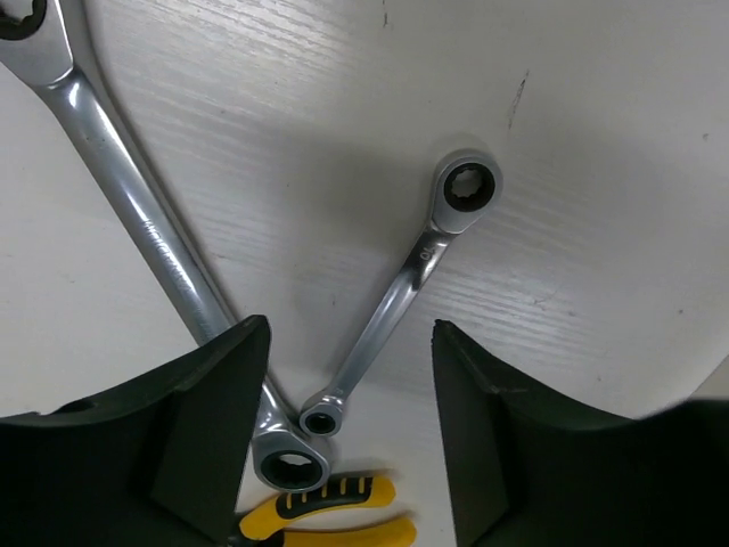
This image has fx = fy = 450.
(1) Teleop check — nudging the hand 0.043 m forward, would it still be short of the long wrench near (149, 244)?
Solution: nope
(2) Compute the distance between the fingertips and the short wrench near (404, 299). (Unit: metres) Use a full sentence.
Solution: The Euclidean distance from the gripper fingertips to the short wrench near (404, 299) is 0.028 m.
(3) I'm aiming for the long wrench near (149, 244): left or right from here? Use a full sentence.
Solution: The side of the gripper that the long wrench near (149, 244) is on is the left.
